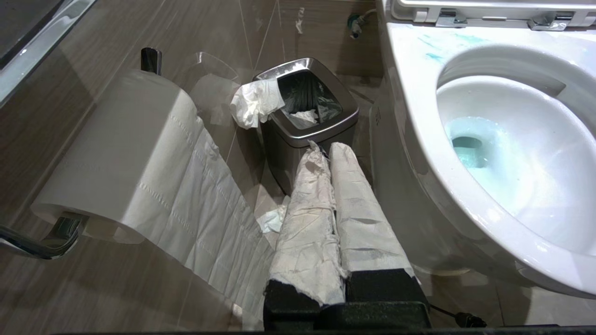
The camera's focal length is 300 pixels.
i need the depth for the spot at (179,58)
Use a full sentence.
The depth at the spot at (179,58) is 37.0 cm.
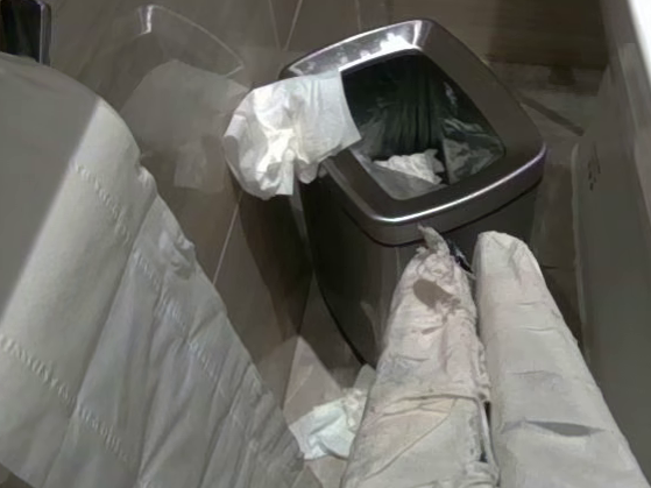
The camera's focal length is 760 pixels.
i need the depth for the spot at (433,156)
Use a full sentence.
The depth at the spot at (433,156) is 78.2 cm.
